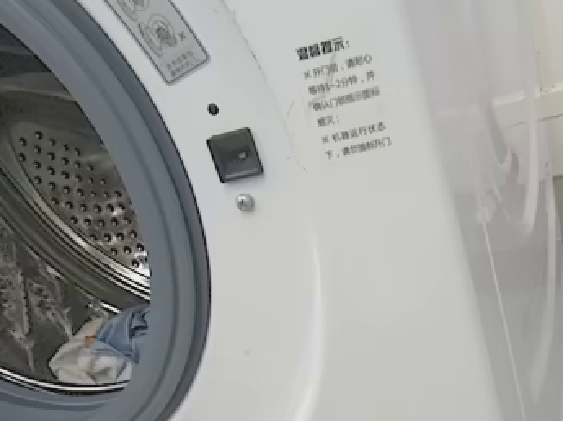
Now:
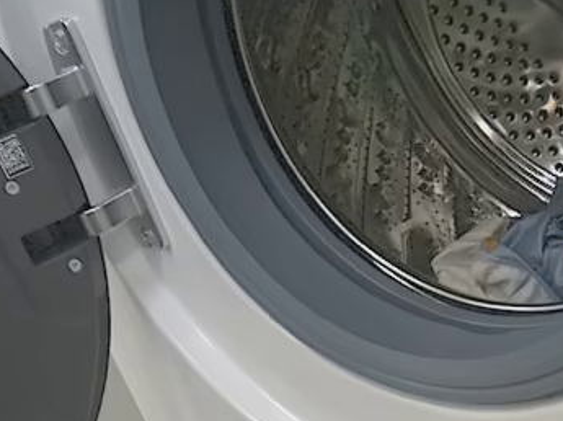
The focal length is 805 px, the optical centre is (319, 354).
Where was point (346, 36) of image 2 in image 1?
out of view
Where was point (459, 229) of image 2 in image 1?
[74, 332]
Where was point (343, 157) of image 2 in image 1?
out of view
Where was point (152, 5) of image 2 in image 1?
out of view
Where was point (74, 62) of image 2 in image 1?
out of view
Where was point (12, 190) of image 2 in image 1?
out of view
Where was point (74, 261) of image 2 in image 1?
out of view
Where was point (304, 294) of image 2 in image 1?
out of view
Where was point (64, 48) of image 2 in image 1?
out of view
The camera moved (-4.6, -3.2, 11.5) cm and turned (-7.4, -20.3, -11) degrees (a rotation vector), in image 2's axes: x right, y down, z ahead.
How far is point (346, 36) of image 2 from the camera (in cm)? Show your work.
Same point in image 1: out of view, so can't triangulate
Estimated depth ~ 59.0 cm
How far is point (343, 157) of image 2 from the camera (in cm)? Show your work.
Same point in image 1: out of view, so can't triangulate
Estimated depth ~ 59.3 cm
